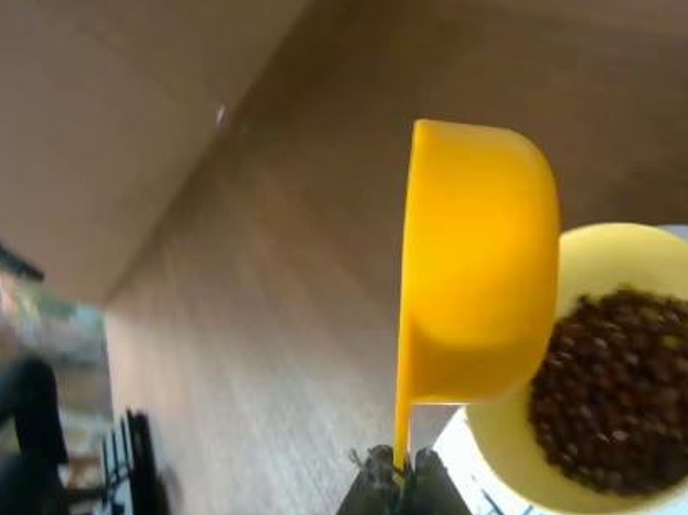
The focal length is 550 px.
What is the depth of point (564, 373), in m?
0.26
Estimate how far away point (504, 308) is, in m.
0.10
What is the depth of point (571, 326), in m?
0.27
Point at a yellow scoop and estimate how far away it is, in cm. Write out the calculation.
Position in the image: (481, 201)
Edges: (402, 292), (555, 300)
Apparent span = √((555 − 402)² + (300 − 292)²) = 153 px
Physical span ≈ 2.9 cm
Distance = focal length × physical span / apparent span = 550 × 2.9 / 153 = 10.4 cm
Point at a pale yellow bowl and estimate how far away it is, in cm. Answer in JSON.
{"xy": [615, 253], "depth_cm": 23.9}
